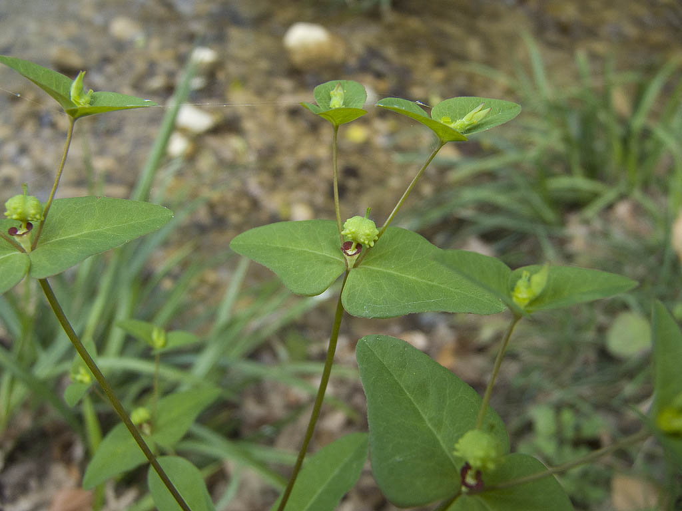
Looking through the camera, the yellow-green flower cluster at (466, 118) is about 0.090 metres away.
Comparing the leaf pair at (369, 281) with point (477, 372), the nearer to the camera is the leaf pair at (369, 281).
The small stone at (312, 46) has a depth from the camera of 0.400 metres.
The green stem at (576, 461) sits 0.073 metres from the camera.
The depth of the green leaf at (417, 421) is 0.087 metres.
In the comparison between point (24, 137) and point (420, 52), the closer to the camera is point (24, 137).
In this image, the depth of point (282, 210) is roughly 0.325 metres.
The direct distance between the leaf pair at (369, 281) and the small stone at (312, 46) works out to 0.332 metres.
